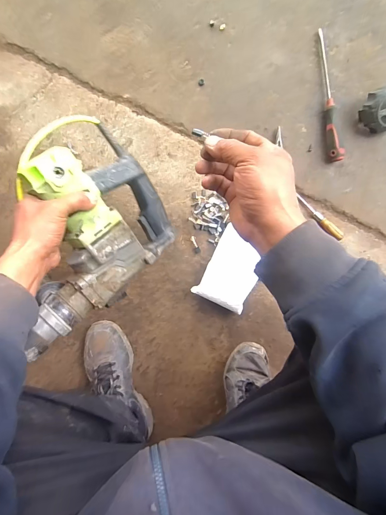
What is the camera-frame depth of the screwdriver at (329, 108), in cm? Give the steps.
Edge pixels: (318, 29), (336, 162)
Physical size across the line of sight ≈ 28.2 cm
Apparent size = √((336 - 318)² + (162 - 29)²) = 134 px
Focal length ≈ 280 px
Distance from the camera = focal length × physical size / apparent size = 280 × 28.2 / 134 = 58.9 cm
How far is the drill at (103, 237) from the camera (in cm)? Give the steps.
Edge pixels: (67, 116), (67, 335)
Physical size across the line of sight ≈ 35.9 cm
Apparent size = 335 - 116 = 219 px
Distance from the camera = focal length × physical size / apparent size = 280 × 35.9 / 219 = 45.9 cm
